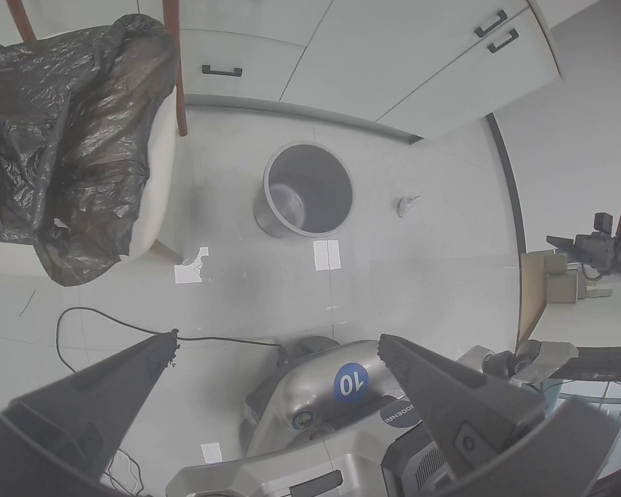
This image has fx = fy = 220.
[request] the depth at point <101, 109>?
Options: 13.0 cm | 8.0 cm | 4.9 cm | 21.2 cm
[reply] 13.0 cm
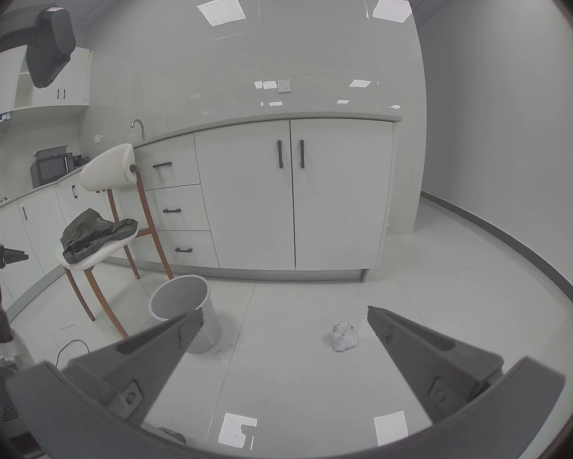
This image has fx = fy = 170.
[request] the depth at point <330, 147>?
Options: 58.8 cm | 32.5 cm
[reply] 58.8 cm
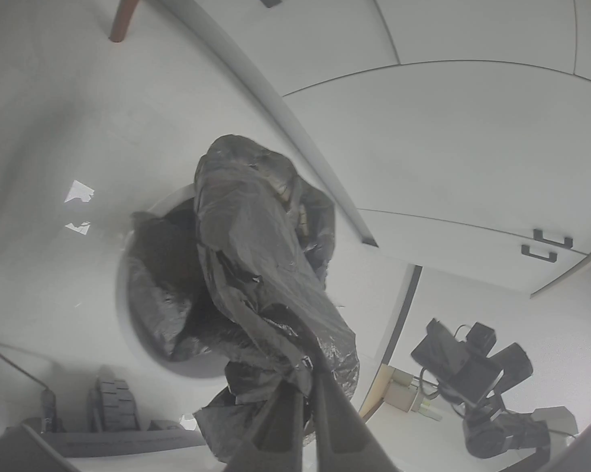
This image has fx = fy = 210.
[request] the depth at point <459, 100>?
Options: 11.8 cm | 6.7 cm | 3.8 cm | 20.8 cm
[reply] 20.8 cm
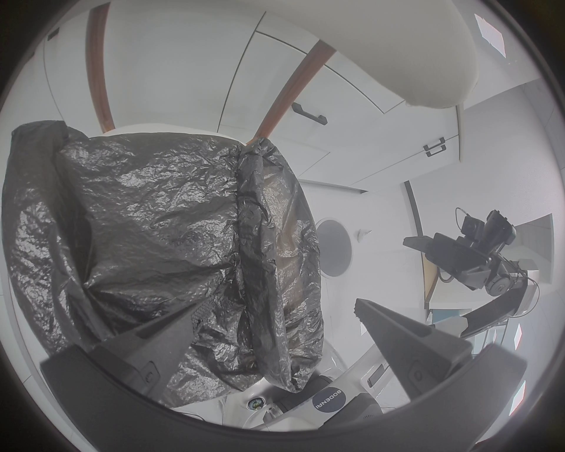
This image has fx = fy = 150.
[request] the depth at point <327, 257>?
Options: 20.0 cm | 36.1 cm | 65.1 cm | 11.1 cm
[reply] 65.1 cm
